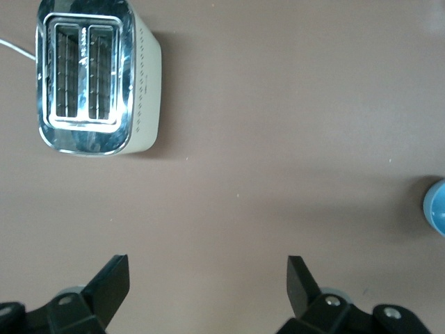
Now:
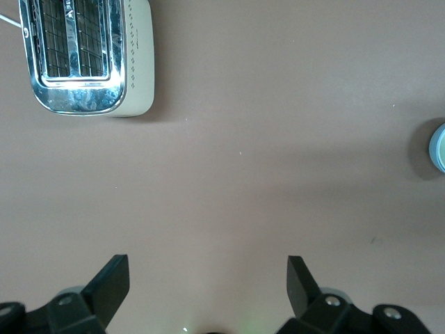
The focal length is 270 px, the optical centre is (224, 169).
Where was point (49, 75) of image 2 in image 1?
[57, 114]
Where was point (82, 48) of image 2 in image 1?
[92, 91]
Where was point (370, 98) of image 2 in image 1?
[367, 151]
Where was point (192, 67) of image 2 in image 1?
[196, 109]
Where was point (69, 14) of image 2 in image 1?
[83, 61]
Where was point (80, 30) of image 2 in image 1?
[92, 75]
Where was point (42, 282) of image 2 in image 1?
hidden
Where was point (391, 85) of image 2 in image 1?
[387, 140]
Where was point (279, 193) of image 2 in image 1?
[274, 237]
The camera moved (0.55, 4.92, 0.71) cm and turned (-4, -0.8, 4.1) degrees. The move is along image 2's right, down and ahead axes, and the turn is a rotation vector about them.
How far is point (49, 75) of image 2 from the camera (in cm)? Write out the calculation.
Match in image 1: (57, 114)
Lens distortion: small
Corrected for the turn = (57, 114) rotated by (4, 0.8, -4.1) degrees = (55, 107)
Disparity in y = 107 - 75 = 32 px
Pixels from centre = 107 - 169 = -62 px
Depth = (focal length · move down - pixels from centre · move ahead) / disparity = (270 · 4.92 - (-62) · 0.71) / 32 = (1328.4 - (-44.02)) / 32 = 1372.42 / 32 = 42.9 cm
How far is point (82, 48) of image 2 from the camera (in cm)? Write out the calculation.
Match in image 1: (92, 91)
Lens distortion: small
Corrected for the turn = (92, 91) rotated by (4, 0.8, -4.1) degrees = (88, 81)
Disparity in y = 81 - 48 = 33 px
Pixels from centre = 81 - 169 = -88 px
Depth = (focal length · move down - pixels from centre · move ahead) / disparity = (270 · 4.92 - (-88) · 0.71) / 33 = (1328.4 - (-62.48)) / 33 = 1390.88 / 33 = 42.1 cm
